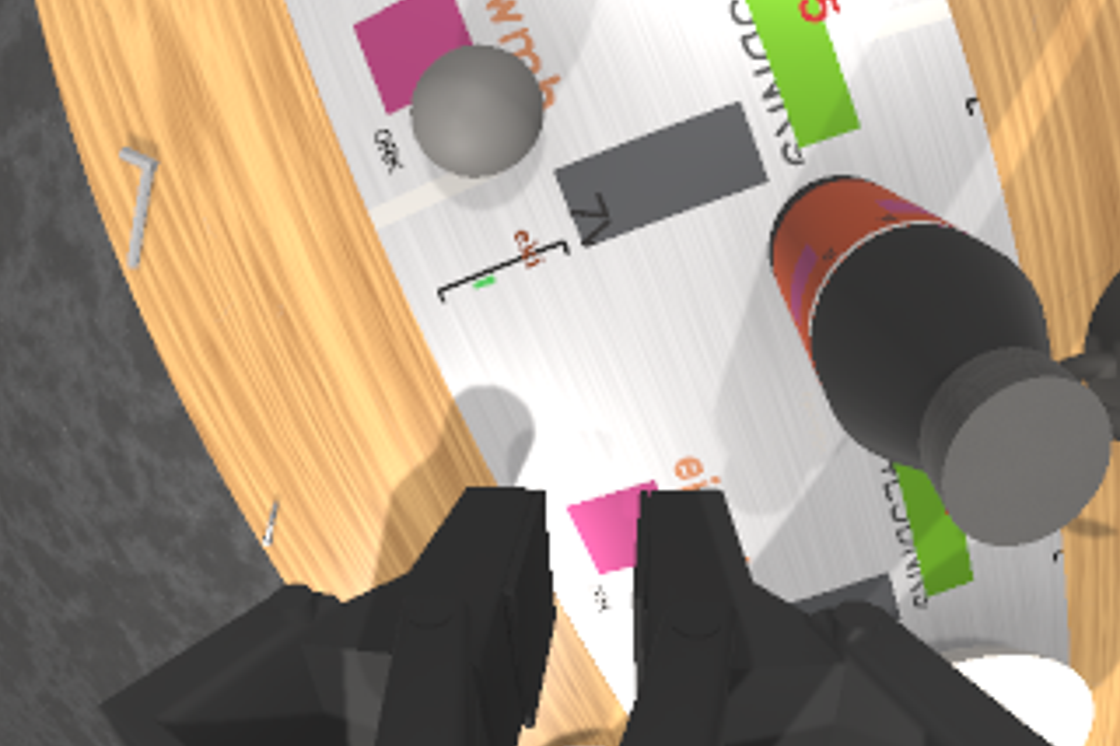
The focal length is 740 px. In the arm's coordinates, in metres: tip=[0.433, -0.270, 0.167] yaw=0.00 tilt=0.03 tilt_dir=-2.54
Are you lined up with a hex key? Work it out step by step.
Hex key: pixel (141, 201)
Spot straight below the gripper: (654, 265)
Offset right in the image: about -0.212 m
Offset up in the image: about 0.033 m
Image right, in the arm's axes = (cos(yaw), sin(yaw)) = (cos(0.00), sin(0.00)) = (1.000, 0.000)
Image up, in the arm's axes = (-sin(yaw), cos(yaw)) = (0.000, 1.000)
Move = offset right * image right + offset up * image up = -0.212 * (1.000, 0.000) + 0.033 * (0.000, 1.000) = (-0.212, 0.033) m
Goal = tip + move = (0.433, -0.270) + (-0.212, 0.033) = (0.221, -0.237) m
Distance to move = sqrt((-0.212)^2 + 0.033^2) = 0.215 m
Lined up (within 0.02 m)? 0.215 >= 0.02, so no
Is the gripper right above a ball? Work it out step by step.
Ball: pixel (477, 110)
Spot straight below the gripper: (654, 265)
Offset right in the image: about -0.048 m
Offset up in the image: about 0.056 m
Image right, in the arm's axes = (cos(yaw), sin(yaw)) = (cos(0.00), sin(0.00)) = (1.000, 0.000)
Image up, in the arm's axes = (-sin(yaw), cos(yaw)) = (0.000, 1.000)
Move = offset right * image right + offset up * image up = -0.048 * (1.000, 0.000) + 0.056 * (0.000, 1.000) = (-0.048, 0.056) m
Goal = tip + move = (0.433, -0.270) + (-0.048, 0.056) = (0.385, -0.214) m
Distance to move = sqrt((-0.048)^2 + 0.056^2) = 0.074 m
Lined up (within 0.02 m)? 0.074 >= 0.02, so no
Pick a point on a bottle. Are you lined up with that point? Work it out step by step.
Bottle: pixel (925, 327)
Spot straight below the gripper: (654, 265)
Offset right in the image: about 0.055 m
Offset up in the image: about 0.020 m, ignoring height (the point only appears below the landing spot because of the viewpoint)
Image right, in the arm's axes = (cos(yaw), sin(yaw)) = (cos(0.00), sin(0.00)) = (1.000, 0.000)
Image up, in the arm's axes = (-sin(yaw), cos(yaw)) = (0.000, 1.000)
Move = offset right * image right + offset up * image up = 0.055 * (1.000, 0.000) + 0.020 * (0.000, 1.000) = (0.055, 0.020) m
Goal = tip + move = (0.433, -0.270) + (0.055, 0.020) = (0.488, -0.250) m
Distance to move = sqrt(0.055^2 + 0.020^2) = 0.059 m
Lined up (within 0.02 m)? 0.059 >= 0.02, so no
